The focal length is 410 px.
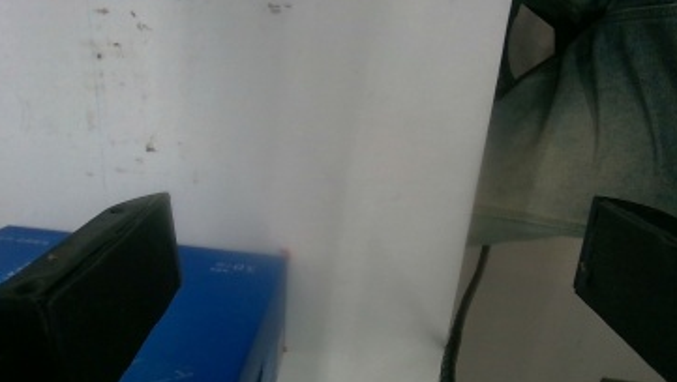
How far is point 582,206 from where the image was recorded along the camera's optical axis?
41.6 cm

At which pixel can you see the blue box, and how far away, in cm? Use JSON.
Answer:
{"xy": [220, 315], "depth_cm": 25.8}

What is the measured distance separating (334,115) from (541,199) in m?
0.249

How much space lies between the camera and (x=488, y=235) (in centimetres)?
45.5

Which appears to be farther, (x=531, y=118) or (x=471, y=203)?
(x=531, y=118)

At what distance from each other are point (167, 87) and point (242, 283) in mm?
158

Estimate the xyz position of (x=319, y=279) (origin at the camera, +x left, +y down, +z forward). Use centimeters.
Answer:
(1.6, 7.6, 34.5)

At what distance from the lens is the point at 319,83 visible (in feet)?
0.984

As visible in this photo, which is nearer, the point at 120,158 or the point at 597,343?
the point at 120,158

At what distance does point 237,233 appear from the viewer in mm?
336

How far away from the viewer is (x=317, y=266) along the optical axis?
1.122 feet

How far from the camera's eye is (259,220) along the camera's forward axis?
1.091 feet

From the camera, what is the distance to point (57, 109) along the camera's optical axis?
31.4cm

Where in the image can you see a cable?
(451, 373)

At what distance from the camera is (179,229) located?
1.109ft

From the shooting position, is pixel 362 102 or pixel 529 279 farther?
pixel 529 279

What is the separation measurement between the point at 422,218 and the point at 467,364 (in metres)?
0.954

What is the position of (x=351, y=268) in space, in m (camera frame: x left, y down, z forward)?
(-0.011, 0.065, 0.341)
